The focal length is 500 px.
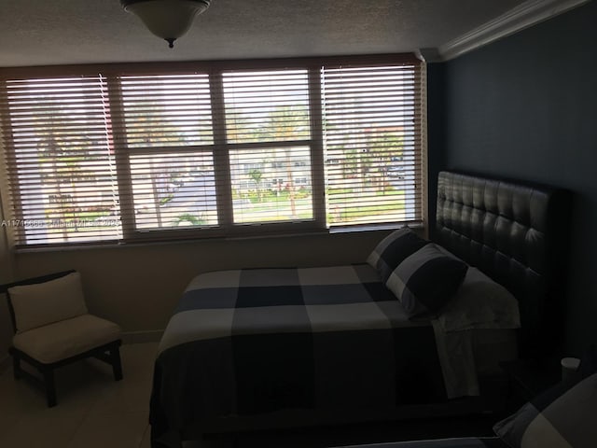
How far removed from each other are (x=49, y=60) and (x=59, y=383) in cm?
229

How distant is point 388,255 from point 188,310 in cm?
139

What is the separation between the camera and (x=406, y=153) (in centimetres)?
416

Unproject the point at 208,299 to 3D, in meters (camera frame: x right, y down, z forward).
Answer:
(-0.56, 0.47, 3.11)

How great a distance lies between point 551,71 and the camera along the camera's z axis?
2.54 metres

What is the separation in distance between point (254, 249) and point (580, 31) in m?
2.70

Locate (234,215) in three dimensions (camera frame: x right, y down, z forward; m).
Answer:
(-0.53, -0.07, 4.09)

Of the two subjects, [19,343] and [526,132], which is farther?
[19,343]

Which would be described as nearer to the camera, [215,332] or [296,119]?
[215,332]

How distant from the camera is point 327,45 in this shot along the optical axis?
11.3 ft

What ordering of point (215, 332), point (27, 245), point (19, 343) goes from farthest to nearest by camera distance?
point (27, 245), point (19, 343), point (215, 332)

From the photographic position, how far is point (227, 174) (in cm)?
403

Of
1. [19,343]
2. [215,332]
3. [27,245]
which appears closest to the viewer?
[215,332]

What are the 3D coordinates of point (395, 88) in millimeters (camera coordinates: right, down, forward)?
(790, -1111, 4062)

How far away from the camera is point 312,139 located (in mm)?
4047

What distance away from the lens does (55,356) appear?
125 inches

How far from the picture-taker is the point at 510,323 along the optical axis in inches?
103

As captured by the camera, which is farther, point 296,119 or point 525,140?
point 296,119

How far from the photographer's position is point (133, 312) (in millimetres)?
4086

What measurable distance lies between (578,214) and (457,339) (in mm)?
848

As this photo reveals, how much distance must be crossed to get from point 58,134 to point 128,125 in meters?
0.54

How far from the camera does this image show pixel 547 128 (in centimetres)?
259

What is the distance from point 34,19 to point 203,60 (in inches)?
61.9
